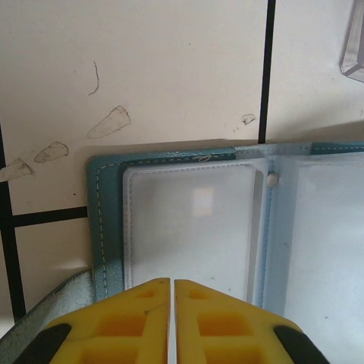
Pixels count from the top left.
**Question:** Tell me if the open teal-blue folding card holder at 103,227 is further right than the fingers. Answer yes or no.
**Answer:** No.

